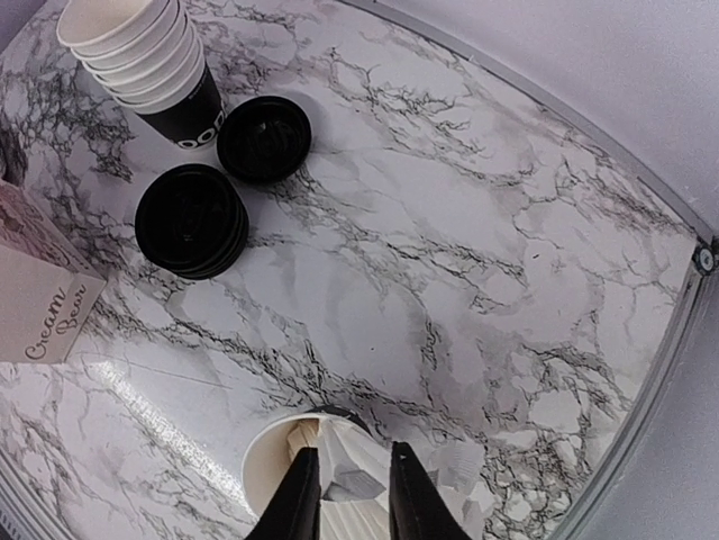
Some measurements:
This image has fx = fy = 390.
Prompt: Pick the nearer of the point at (579, 92) and the point at (476, 511).
Response: point at (476, 511)

Prompt: I need to know which is nearer the camera, the point at (151, 194) or the point at (318, 26).
Response: point at (151, 194)

Prompt: What's the additional depth of the point at (389, 161) compared with the point at (179, 77), in inches?
Response: 4.0

Prompt: How far back from the lens is the point at (513, 81), in inches?
Response: 14.3

